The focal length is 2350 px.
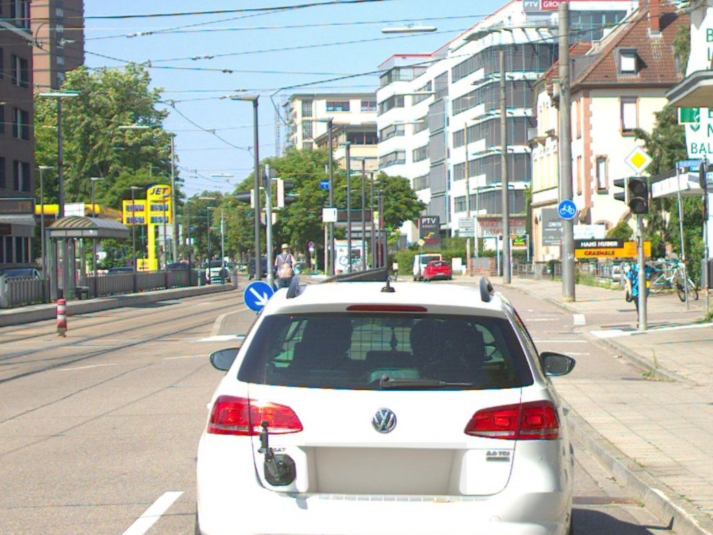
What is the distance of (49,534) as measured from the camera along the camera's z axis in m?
13.5

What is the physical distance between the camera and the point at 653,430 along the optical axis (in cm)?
2041

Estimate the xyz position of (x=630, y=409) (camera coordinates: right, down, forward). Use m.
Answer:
(2.73, 1.40, 23.33)

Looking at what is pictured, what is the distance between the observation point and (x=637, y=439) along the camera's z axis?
19.4 metres

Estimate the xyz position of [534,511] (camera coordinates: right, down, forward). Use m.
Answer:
(0.74, 1.01, 9.79)

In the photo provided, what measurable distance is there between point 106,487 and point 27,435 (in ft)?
17.7

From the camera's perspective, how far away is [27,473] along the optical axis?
692 inches

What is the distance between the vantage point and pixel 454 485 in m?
9.91

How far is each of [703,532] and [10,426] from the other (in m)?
10.9

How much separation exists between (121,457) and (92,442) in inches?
66.0

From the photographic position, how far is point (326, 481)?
9.83 meters

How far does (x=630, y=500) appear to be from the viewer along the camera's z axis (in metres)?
15.8

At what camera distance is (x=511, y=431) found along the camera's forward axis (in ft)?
32.0

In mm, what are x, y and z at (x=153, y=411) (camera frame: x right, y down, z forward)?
(-2112, 1494, 24604)

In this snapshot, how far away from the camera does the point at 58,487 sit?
16.5m
